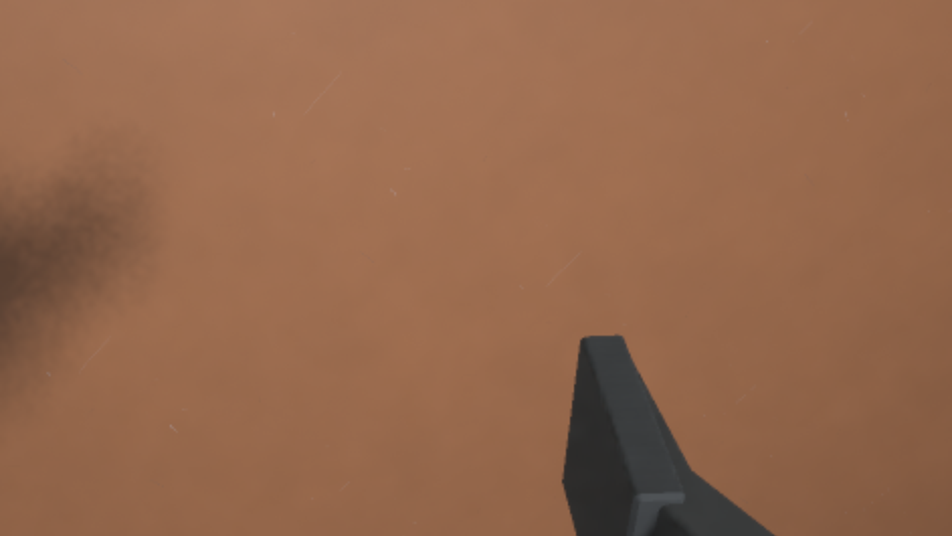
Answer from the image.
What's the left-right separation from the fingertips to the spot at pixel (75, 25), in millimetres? Looks like 86 millimetres to the left.
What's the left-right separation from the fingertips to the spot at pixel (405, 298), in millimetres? Looks like 49 millimetres to the right.
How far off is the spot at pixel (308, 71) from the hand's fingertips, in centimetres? I'd put it at 31 centimetres.
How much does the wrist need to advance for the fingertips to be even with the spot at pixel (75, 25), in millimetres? 276 millimetres ahead.
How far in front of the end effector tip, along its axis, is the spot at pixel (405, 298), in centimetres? Around 30 centimetres to go.
